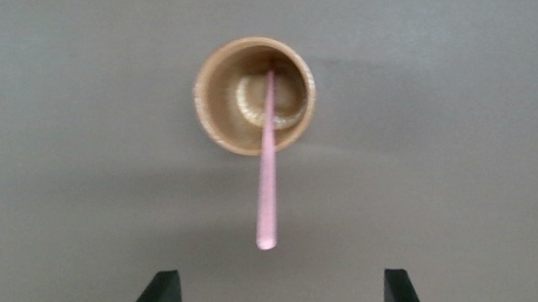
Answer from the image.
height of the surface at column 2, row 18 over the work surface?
It's 0 centimeters up.
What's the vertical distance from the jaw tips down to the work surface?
I'd estimate 27 centimeters.
